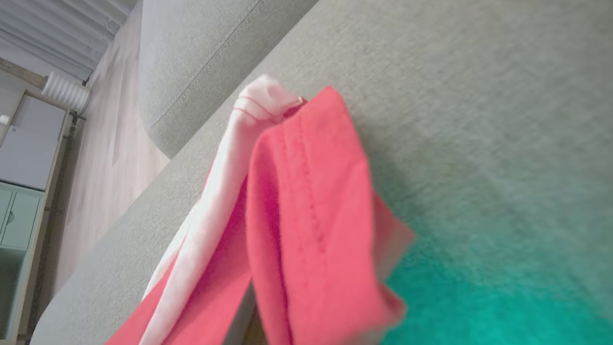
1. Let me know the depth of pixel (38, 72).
~100.2 in
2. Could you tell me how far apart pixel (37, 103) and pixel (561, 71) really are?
~124.9 in
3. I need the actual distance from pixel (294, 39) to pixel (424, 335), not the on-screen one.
~7.2 in
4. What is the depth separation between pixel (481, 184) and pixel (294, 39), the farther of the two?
~4.2 in
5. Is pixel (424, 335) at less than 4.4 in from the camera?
yes
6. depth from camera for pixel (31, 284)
~57.9 in
